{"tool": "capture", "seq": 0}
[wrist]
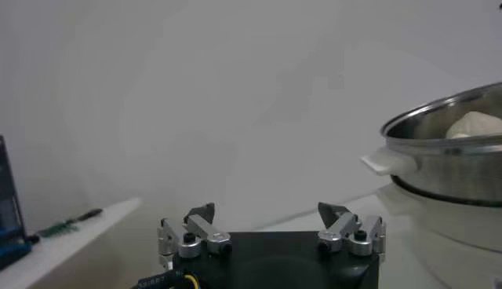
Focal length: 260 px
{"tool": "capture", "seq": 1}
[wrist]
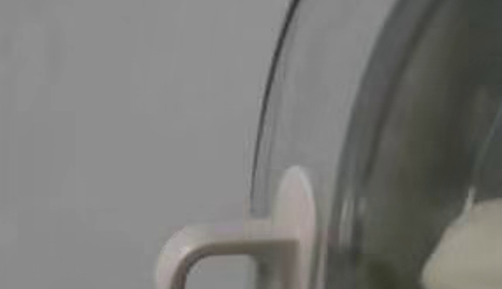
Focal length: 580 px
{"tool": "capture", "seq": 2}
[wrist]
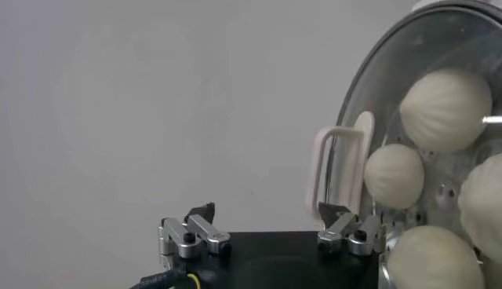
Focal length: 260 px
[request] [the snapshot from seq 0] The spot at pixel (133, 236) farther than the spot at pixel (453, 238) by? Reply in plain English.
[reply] The spot at pixel (133, 236) is 47.3 cm farther back.
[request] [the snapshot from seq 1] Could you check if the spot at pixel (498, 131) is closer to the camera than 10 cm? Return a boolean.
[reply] false
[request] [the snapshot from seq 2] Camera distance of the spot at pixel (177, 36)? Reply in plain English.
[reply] 54.6 cm.
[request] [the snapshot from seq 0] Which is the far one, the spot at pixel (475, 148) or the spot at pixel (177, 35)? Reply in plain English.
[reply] Looks like the spot at pixel (177, 35).
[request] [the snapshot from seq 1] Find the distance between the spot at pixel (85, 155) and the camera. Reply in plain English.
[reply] The depth is 49.2 cm.
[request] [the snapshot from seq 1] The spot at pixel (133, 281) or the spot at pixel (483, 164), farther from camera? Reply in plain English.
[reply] Looks like the spot at pixel (133, 281).
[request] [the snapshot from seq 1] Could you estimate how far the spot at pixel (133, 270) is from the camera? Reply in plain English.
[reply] I'd estimate 50.4 cm.
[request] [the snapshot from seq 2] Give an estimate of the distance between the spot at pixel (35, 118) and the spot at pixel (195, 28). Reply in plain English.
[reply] It's about 40.0 cm.
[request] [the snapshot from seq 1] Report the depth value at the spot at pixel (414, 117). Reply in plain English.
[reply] About 32.3 cm from the camera.
